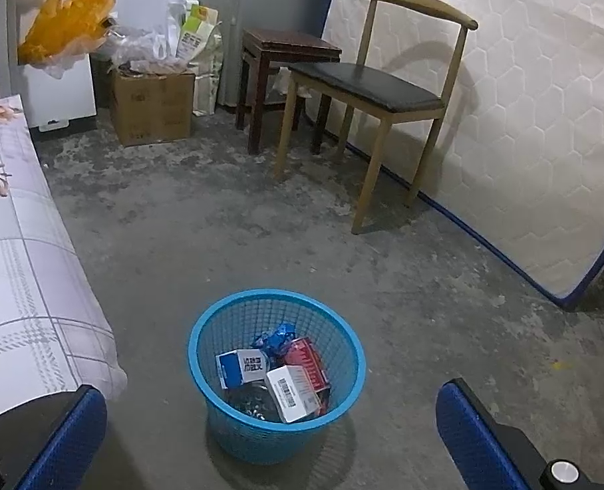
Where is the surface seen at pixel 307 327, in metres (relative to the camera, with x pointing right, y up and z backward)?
(0.010, -0.134, -0.657)

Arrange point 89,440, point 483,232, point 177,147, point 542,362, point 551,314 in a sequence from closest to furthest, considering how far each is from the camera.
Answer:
point 89,440
point 542,362
point 551,314
point 483,232
point 177,147

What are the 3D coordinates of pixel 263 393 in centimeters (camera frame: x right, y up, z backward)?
(-4.9, -19.3, -50.8)

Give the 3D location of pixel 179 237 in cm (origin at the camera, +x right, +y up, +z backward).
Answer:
(-32.4, 2.2, -105.7)

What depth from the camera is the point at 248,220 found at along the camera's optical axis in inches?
46.05

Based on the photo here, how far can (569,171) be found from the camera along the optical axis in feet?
3.386

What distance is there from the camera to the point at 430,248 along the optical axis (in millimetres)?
1235

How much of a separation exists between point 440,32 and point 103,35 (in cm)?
140.1

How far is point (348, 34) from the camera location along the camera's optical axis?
1.603 m

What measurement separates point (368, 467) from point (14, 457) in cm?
69.7

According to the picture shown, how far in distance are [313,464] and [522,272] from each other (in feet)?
3.167

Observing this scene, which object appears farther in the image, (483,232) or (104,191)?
(483,232)

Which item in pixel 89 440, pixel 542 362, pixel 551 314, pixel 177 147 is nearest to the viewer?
pixel 89 440

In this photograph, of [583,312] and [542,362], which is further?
[583,312]

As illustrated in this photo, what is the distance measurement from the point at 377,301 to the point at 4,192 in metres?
0.849

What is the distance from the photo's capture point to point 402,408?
2.472ft

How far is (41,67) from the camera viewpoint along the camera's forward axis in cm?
130.2

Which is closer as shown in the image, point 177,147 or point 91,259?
point 91,259

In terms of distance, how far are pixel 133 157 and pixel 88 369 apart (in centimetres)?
131.7

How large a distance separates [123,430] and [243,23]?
5.364ft

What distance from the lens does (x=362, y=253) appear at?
1.141 metres

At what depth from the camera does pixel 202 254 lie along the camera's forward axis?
3.327 ft

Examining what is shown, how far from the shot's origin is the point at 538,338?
0.992 meters
